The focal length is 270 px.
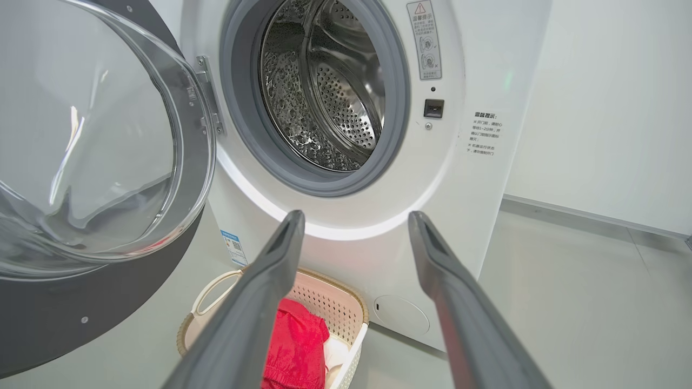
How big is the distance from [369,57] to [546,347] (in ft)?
2.53

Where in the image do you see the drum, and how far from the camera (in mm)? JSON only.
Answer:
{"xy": [325, 98], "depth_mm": 802}

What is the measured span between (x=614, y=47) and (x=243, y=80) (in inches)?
32.70

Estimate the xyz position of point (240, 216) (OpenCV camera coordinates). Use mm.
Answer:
(-228, 8, 584)

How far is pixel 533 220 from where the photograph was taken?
35.16 inches

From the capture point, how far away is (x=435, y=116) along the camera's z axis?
1.026 feet

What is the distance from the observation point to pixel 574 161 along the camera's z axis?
735mm

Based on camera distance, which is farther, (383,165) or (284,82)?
(284,82)

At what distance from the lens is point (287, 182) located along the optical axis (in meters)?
0.48

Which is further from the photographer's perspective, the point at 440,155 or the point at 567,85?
the point at 567,85

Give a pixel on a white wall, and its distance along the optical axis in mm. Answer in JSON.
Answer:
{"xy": [605, 108], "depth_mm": 640}

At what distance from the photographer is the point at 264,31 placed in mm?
452

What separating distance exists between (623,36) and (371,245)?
0.76 meters

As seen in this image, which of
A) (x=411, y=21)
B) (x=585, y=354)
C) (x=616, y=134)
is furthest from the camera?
(x=616, y=134)

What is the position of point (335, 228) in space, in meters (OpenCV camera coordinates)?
(-0.016, 0.028, 0.483)

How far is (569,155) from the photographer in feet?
2.41

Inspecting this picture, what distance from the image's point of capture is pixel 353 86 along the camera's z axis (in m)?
0.73

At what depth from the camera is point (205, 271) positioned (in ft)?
2.44

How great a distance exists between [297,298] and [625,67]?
93.1cm
